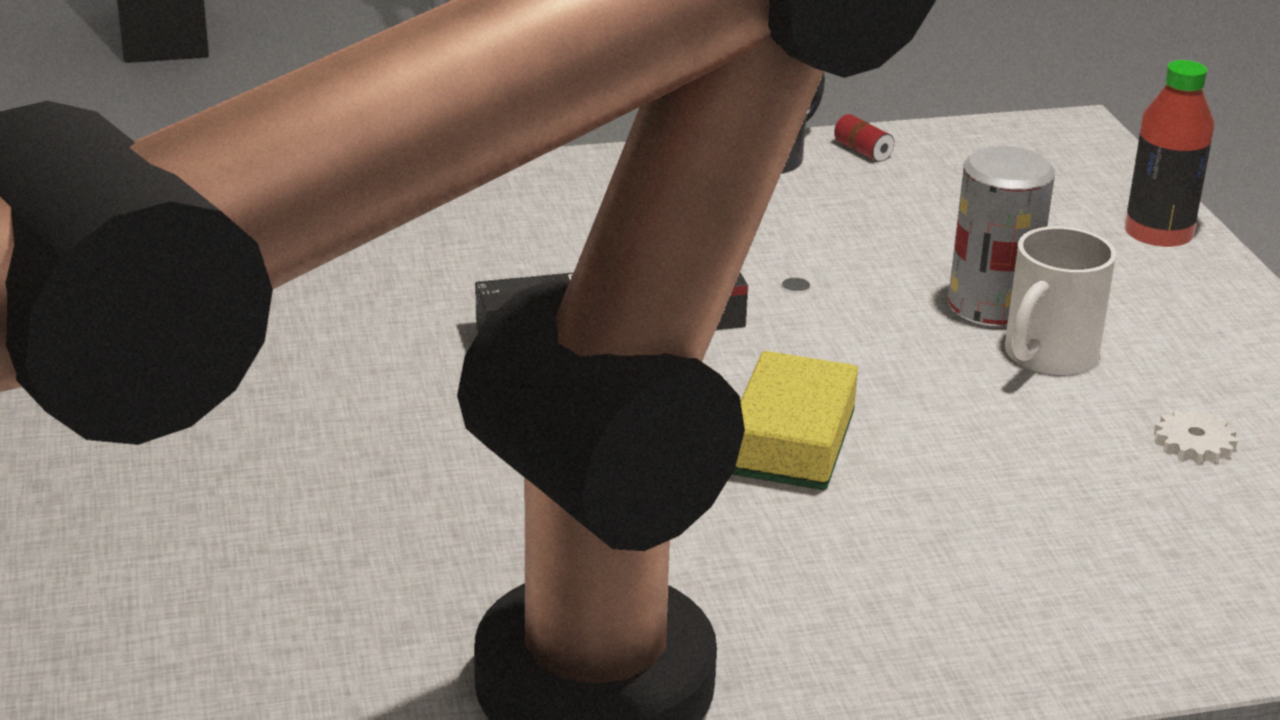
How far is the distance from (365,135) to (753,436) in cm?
53.5

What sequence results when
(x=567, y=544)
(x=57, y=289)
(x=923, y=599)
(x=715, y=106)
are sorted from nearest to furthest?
(x=57, y=289)
(x=715, y=106)
(x=567, y=544)
(x=923, y=599)

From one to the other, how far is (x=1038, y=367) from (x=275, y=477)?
0.55 metres

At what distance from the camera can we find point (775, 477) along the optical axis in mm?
1350

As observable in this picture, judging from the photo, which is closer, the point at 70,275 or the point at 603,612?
the point at 70,275

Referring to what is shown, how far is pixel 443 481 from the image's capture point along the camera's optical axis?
134.4cm

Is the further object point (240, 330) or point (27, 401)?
point (27, 401)

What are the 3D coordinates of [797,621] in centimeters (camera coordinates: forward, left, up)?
(122.8, -9.4, -15.6)

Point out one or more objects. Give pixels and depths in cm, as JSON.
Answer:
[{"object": "bottle", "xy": [1171, 160], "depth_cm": 161.2}, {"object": "battery", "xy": [864, 137], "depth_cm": 176.6}]

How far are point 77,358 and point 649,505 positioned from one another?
13.75 inches

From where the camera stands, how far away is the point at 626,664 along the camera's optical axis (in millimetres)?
1119

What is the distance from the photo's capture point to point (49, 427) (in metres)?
1.39

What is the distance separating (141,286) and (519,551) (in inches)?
20.69

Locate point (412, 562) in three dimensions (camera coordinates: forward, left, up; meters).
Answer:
(1.268, 0.140, -0.125)

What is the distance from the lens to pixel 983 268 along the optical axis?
150.7 cm

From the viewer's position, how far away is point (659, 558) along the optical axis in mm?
1101

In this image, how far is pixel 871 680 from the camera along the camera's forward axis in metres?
1.18

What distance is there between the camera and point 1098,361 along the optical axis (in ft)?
4.91
